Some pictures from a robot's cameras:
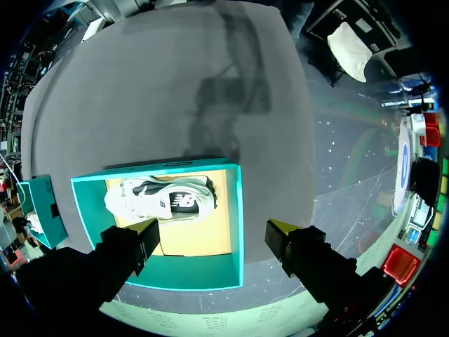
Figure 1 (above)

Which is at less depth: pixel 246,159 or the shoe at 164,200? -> shoe at 164,200
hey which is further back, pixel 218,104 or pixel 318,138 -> pixel 318,138
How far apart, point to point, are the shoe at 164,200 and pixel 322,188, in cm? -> 148.4
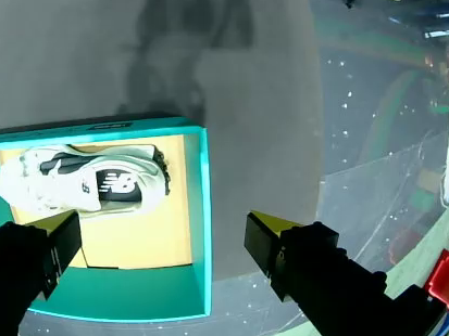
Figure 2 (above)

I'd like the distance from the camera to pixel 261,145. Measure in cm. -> 41.1
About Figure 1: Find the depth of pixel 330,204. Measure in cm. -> 126.0
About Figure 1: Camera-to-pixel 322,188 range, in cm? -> 121.7
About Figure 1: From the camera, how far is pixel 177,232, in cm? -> 38.1
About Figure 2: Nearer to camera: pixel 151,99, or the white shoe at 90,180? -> white shoe at 90,180
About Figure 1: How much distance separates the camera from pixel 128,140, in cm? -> 34.3
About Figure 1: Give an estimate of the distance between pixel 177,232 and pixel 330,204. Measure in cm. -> 162.5
